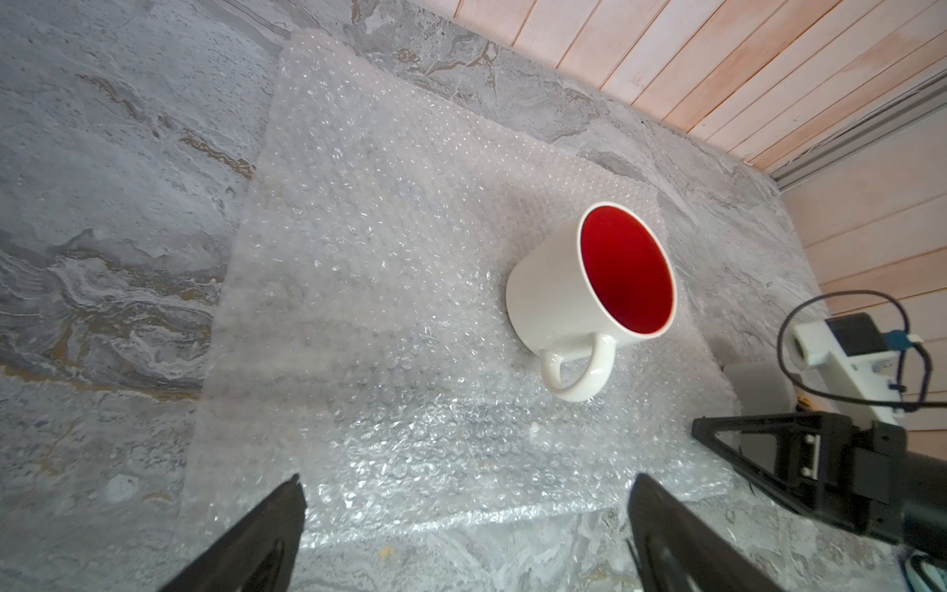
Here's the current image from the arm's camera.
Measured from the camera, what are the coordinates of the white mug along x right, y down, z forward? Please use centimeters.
[6.2, 0.2, 20.9]
